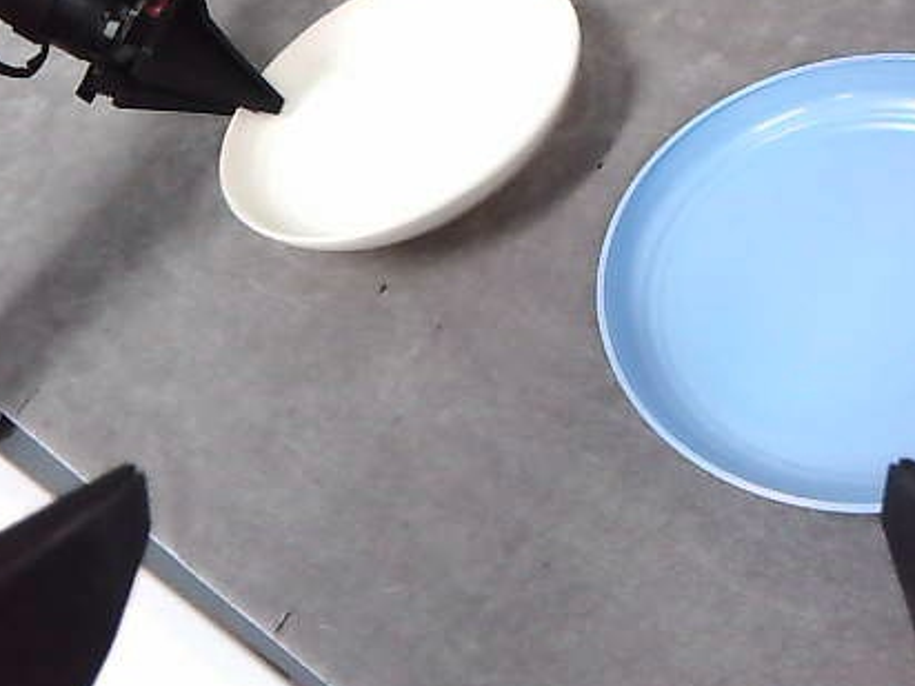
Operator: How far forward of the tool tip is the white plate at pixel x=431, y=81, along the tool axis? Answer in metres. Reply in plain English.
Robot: Roughly 0.432 m ahead of the tips.
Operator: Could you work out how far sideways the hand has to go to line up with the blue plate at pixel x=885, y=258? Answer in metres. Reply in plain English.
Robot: Should be 0.144 m to the right.
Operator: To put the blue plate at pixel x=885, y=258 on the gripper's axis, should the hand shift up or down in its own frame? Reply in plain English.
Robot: The gripper should go down.
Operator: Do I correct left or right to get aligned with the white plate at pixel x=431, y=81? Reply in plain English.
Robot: For the white plate at pixel x=431, y=81, it's left.
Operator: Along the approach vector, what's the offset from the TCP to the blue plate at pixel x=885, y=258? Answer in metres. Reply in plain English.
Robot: 0.261 m in the pointing direction.
